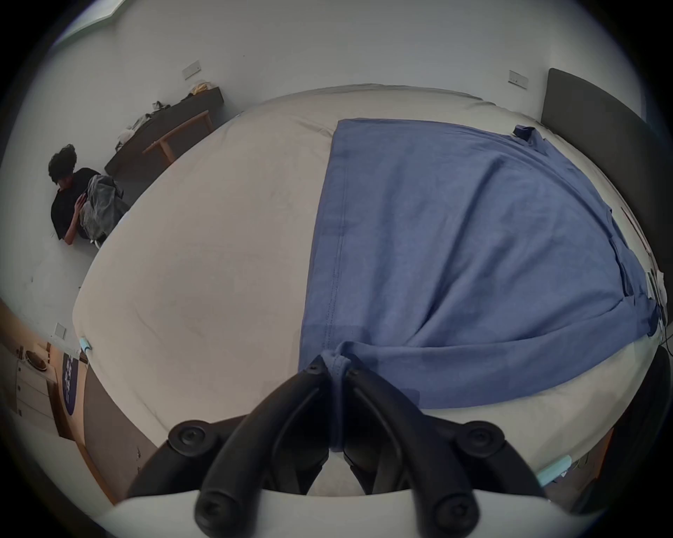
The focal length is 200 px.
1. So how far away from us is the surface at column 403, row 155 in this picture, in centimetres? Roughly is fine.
24
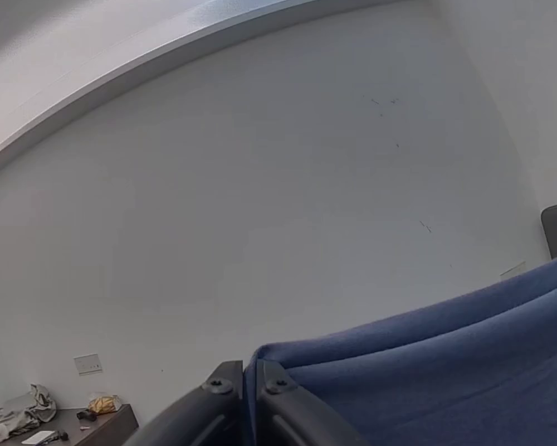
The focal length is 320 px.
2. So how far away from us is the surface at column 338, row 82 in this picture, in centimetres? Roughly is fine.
144
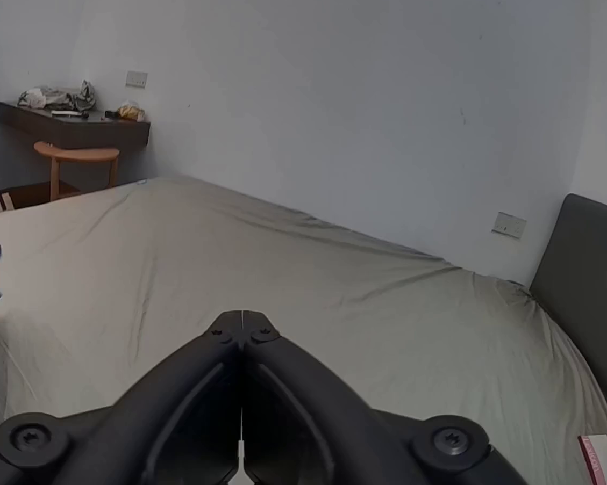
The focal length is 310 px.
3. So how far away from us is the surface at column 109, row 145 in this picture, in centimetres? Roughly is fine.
129
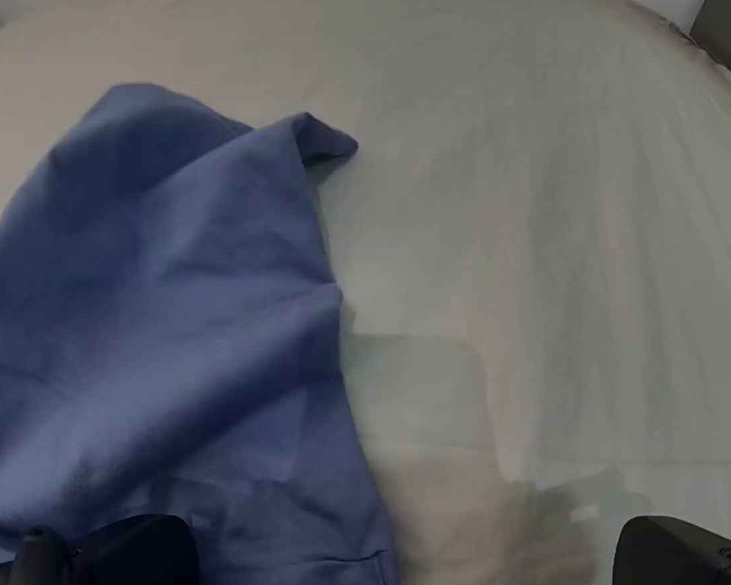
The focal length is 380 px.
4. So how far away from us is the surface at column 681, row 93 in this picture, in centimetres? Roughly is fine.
25
